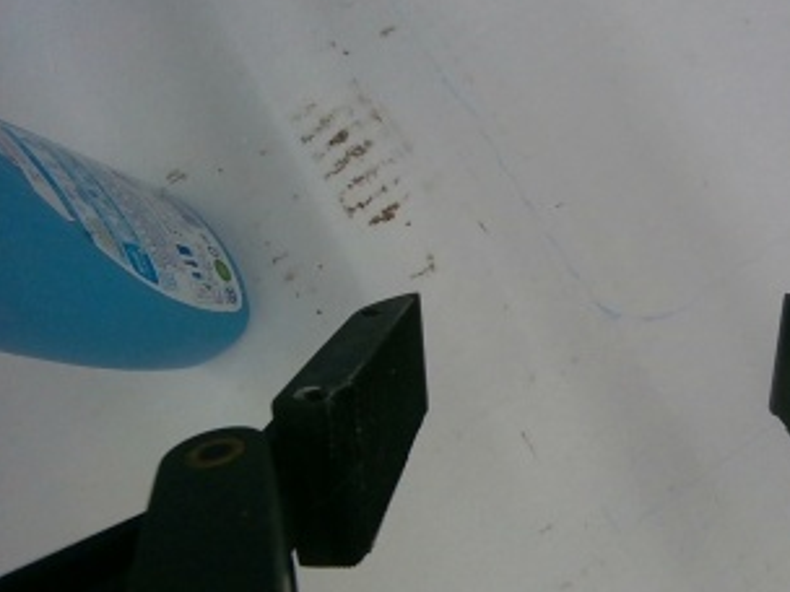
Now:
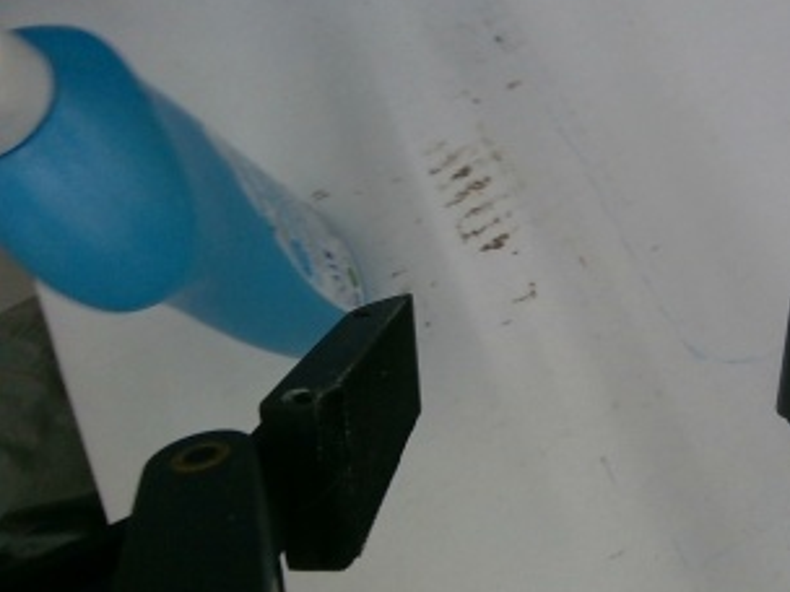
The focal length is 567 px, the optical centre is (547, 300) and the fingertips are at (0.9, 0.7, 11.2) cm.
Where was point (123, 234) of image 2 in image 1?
out of view
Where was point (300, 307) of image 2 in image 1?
[151, 317]
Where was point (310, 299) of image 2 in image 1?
[163, 306]
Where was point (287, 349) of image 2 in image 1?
[148, 362]
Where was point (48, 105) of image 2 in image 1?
out of view
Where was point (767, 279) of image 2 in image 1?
[676, 228]
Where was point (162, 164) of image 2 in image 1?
out of view
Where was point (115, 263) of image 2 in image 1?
out of view
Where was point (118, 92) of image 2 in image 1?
out of view
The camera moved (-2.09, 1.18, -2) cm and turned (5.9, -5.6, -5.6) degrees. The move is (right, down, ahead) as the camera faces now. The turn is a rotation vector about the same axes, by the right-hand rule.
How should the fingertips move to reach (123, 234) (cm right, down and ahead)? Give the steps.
In image 1: out of view, so can't triangulate
Estimated depth ~ 14.9 cm
Right of the camera ~ -11.3 cm
Down from the camera ~ -1.7 cm
Offset = (right, down, depth) - fingertips = (-11.3, -1.7, 14.9) - (0.9, 0.7, 11.2) = (-12.2, -2.4, 3.7) cm
If I closed now, would that point be between the fingertips? no
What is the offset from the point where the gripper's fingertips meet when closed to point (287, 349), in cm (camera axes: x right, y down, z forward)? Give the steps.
In image 1: (148, 362)
Lens distortion: small
Corrected for the turn = (148, 362) rotated by (-5.9, 5.6, 5.6) degrees = (215, 381)
Shift in x = 215 - 287 = -72 px
Pixels from centre = 215 - 547 = -332 px
Depth = (focal length * move right - pixels from centre * move ahead) / shift = (567 * (-2.09) - (-332) * (-2)) / (-72) = (-1185.03 - 664) / (-72) = -1849.03 / (-72) = 25.7 cm
Right of the camera = (x - centre x) * depth / focal length = (287 - 547) * 25.7 / 567 = -11.8 cm
Down from the camera = (y - centre y) * depth / focal length = (349 - 300) * 25.7 / 567 = 2.2 cm
Offset = (right, down, depth) - fingertips = (-11.8, 2.2, 25.7) - (0.9, 0.7, 11.2) = (-12.7, 1.5, 14.5) cm
If I closed now, would that point be between the fingertips? no
